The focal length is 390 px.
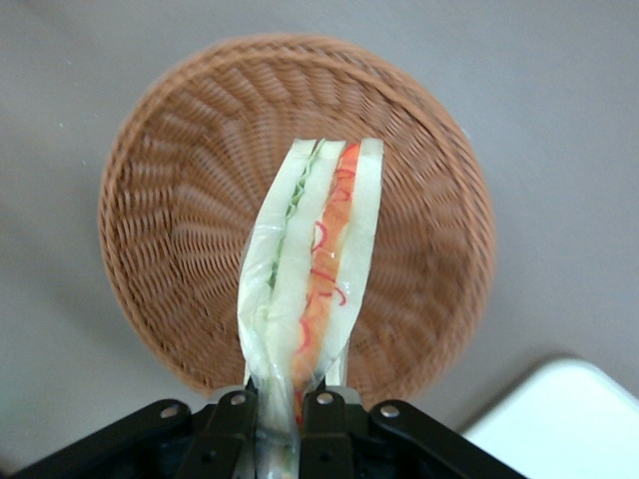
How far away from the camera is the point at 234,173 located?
0.315 meters

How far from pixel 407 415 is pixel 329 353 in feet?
0.114

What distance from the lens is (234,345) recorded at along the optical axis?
0.351 m

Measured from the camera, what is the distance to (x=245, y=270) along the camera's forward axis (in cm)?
14.9

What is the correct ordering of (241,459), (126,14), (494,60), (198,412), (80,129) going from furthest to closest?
(80,129) → (126,14) → (494,60) → (198,412) → (241,459)

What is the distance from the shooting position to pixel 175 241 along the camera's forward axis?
33.9 centimetres

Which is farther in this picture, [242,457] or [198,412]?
[198,412]

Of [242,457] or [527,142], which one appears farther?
[527,142]

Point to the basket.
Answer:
(191, 221)

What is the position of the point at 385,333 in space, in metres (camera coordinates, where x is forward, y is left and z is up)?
(0.324, -0.053, -0.075)

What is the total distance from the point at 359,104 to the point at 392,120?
28 millimetres

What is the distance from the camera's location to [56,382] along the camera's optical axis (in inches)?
16.47

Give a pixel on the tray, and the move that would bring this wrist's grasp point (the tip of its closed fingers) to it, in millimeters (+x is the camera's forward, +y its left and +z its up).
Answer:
[564,424], offset (176, -226, -106)

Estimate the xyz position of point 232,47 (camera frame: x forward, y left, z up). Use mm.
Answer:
(246, 58, 126)

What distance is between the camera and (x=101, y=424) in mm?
424

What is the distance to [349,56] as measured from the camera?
0.236 meters

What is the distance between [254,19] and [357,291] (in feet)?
0.825

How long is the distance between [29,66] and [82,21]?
6.5 cm

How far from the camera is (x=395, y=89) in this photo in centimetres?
23.7
